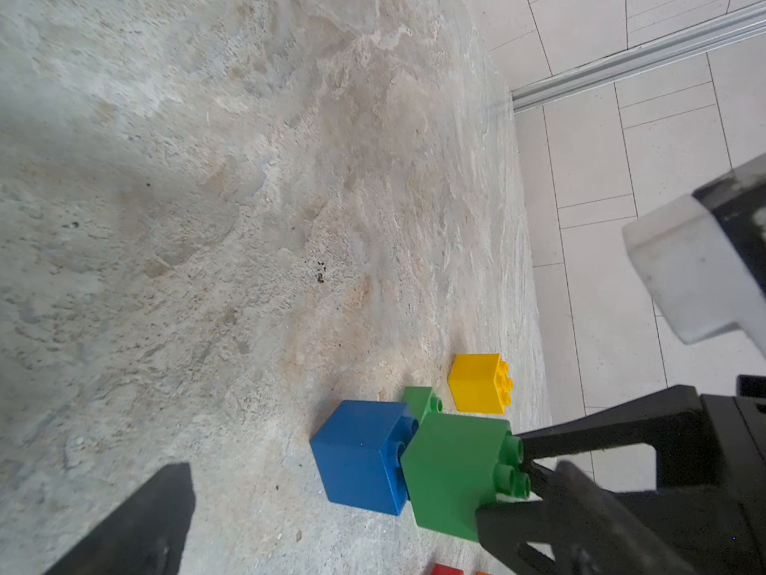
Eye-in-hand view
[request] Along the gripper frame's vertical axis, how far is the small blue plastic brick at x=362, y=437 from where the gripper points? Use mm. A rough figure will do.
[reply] 58 mm down
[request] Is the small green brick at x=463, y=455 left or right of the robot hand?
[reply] Right
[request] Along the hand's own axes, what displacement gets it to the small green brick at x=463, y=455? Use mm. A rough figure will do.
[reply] 39 mm right, 56 mm down, 48 mm forward
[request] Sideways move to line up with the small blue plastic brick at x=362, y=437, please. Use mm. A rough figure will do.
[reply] 2 mm left
